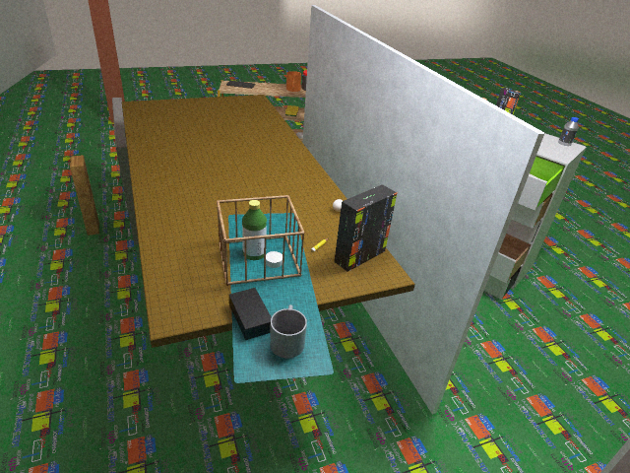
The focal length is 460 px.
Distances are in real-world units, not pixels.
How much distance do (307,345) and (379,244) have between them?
42.5 cm

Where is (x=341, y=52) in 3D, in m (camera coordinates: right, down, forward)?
(0.119, -0.835, 2.106)

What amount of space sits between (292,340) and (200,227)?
0.593 metres

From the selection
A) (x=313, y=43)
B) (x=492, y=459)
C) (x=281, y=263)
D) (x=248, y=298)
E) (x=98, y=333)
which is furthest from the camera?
(x=313, y=43)

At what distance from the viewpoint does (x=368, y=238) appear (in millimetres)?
1334

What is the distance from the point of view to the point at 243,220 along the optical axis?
1297mm

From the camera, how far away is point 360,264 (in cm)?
137.6

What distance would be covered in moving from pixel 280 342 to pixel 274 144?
1.157m

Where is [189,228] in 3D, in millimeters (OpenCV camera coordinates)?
(-396, -26, 1462)

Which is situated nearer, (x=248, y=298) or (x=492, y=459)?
(x=248, y=298)

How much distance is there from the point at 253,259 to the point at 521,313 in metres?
1.599

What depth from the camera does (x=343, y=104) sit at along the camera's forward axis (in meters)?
2.170

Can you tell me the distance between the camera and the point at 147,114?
2.165m

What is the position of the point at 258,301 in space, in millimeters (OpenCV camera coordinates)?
(-142, 162, 1165)

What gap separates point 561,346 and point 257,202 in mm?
1705

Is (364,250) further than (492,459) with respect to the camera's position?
No

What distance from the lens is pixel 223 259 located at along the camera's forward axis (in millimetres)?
1265

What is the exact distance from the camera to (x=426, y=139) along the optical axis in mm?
1586

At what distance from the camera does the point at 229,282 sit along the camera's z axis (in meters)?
1.258

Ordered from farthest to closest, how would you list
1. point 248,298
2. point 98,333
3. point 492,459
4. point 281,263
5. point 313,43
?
point 313,43, point 98,333, point 492,459, point 281,263, point 248,298

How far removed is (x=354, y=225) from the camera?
1.249m

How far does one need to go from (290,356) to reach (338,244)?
0.384m

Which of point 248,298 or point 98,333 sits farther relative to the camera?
point 98,333
